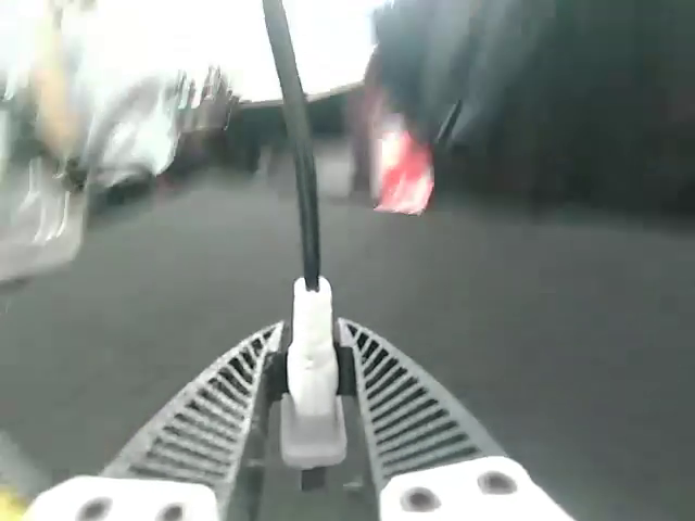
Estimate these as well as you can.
Q: Report the point-to-point distance between the surface at (503,79) and the small white plug at pixel (313,375). Use inches. Use a full sentence.
A: distance from the surface at (503,79) to the small white plug at pixel (313,375) is roughly 17.8 in
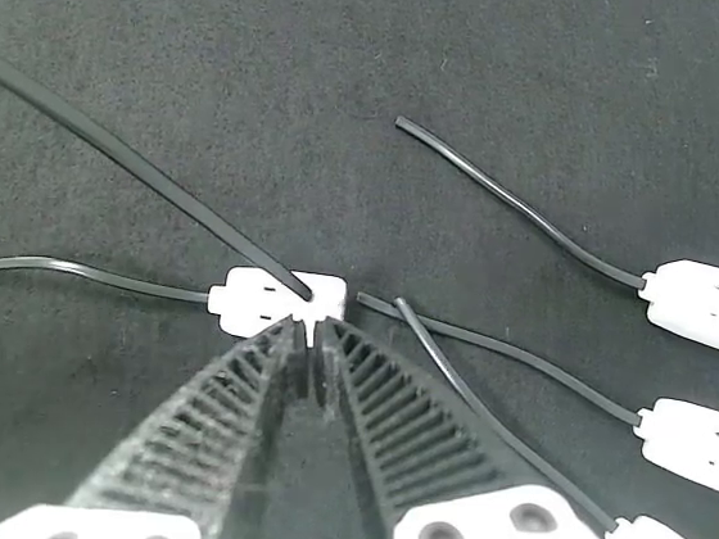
Q: Report the point-to-point distance between the surface at (604,399) and the white socket at pixel (256,302). Use inches. Use a full sentence.
A: distance from the surface at (604,399) to the white socket at pixel (256,302) is roughly 5.9 in
